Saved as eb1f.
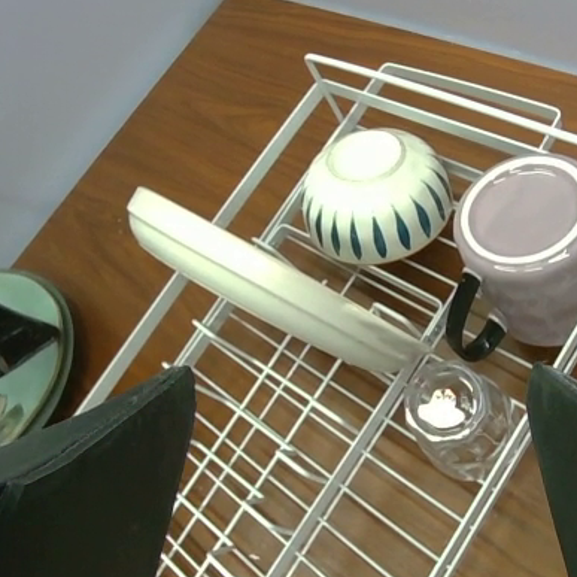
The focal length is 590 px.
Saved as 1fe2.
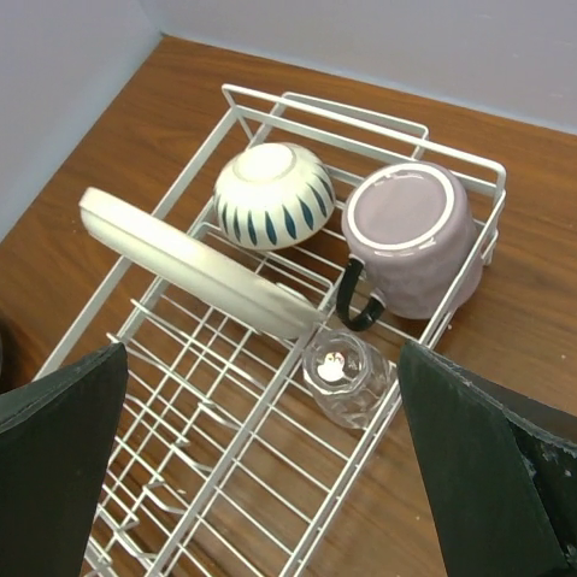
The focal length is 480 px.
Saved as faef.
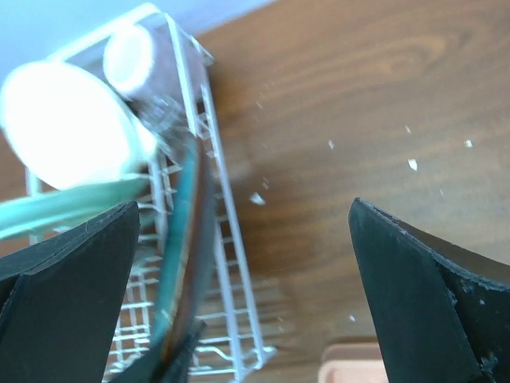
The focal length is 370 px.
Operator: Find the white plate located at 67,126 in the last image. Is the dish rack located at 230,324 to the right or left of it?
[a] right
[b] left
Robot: a
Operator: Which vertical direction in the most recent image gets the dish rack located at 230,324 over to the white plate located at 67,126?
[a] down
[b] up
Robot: b
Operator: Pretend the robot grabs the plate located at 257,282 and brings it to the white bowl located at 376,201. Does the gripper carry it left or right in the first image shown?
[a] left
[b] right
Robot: b
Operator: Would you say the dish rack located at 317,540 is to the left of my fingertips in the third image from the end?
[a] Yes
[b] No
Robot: a
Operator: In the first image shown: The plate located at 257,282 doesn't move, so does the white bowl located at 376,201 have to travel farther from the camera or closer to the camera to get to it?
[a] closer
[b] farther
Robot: a
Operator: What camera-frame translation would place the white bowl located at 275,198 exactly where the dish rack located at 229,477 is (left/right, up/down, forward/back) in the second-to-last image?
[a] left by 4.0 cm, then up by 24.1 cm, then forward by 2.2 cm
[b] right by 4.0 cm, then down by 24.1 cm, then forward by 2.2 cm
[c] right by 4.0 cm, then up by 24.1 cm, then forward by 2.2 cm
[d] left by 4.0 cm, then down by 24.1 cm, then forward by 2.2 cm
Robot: d
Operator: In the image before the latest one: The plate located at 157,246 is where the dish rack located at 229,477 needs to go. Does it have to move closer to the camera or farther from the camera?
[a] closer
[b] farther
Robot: a
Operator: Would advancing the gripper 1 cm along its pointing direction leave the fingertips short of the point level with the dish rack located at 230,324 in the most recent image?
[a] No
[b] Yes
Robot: b
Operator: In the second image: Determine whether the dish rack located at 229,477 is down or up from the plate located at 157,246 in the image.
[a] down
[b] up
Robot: a
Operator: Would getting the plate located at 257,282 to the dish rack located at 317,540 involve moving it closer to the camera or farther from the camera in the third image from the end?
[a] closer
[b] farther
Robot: b
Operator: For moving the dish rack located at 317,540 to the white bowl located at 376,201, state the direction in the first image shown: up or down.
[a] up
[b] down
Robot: a
